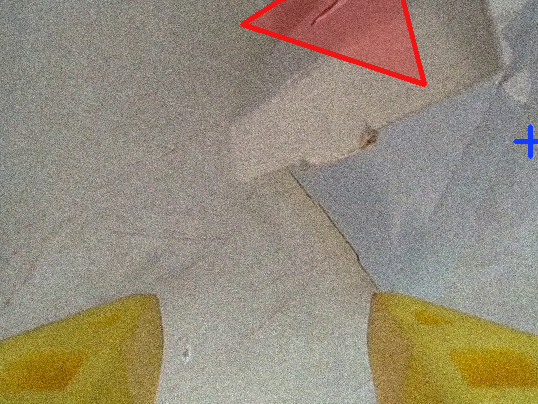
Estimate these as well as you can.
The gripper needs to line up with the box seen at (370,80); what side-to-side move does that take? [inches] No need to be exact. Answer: 1 inch right.
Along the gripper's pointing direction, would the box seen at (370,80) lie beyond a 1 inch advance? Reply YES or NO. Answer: YES.
